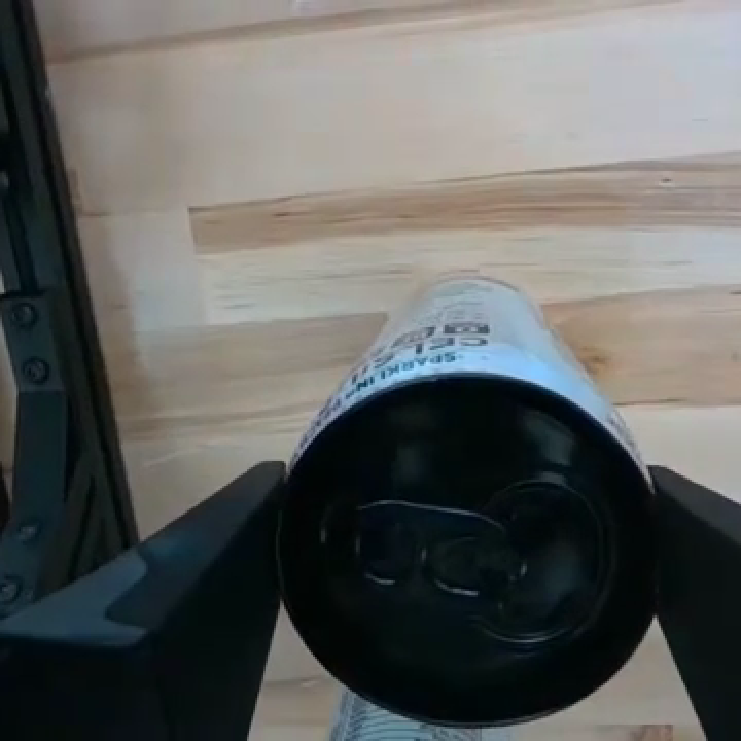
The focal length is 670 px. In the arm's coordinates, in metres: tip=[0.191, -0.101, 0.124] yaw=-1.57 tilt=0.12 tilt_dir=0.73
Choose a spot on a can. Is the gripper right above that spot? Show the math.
Can: pixel (466, 546)
Where the gripper would land: (462, 492)
Error right in the picture ~ 0.001 m
Error up in the picture ~ -0.001 m
Picture right, in the arm's axes = (cos(yaw), sin(yaw)) = (cos(-1.57), sin(-1.57)) = (0.001, -1.000)
Picture up, in the arm's axes = (-sin(yaw), cos(yaw)) = (1.000, 0.001)
Move = error right * picture right + error up * picture up = 0.001 * (0.001, -1.000) + (-0.001) * (1.000, 0.001) = (-0.001, -0.001) m
New position = tip + move = (0.191, -0.101) + (-0.001, -0.001) = (0.190, -0.102) m
Length of the move = sqrt((-0.001)**2 + (-0.001)**2) = 0.001 m
Lined up (within 0.02 m)? 0.001 < 0.02, so yes
